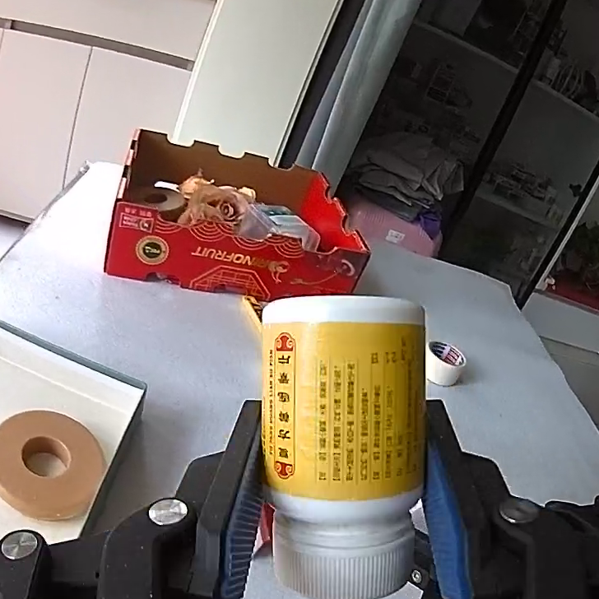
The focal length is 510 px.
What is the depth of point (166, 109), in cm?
120.3
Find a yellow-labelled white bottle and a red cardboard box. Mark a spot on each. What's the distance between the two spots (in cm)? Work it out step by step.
Yellow-labelled white bottle: at (342, 359), depth ≈ 9.3 cm
Red cardboard box: at (146, 244), depth ≈ 49.7 cm
Gap across the image ≈ 21.1 cm
Depth gap = 49.7 - 9.3 = 40.4 cm
Total distance = √(gap across the image² + depth gap²) = √(21.1² + 40.4²) = 45.6 cm
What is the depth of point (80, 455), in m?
0.294
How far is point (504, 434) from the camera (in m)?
0.537
